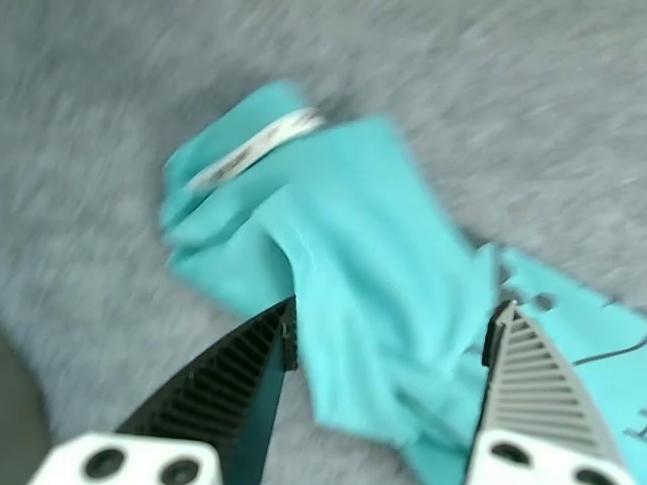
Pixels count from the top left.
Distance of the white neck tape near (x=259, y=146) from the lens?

about 215 millimetres

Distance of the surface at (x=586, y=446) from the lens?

about 76 millimetres

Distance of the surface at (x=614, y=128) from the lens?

about 213 millimetres

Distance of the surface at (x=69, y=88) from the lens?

about 215 millimetres

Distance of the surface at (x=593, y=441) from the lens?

about 77 millimetres

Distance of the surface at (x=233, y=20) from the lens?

about 208 millimetres

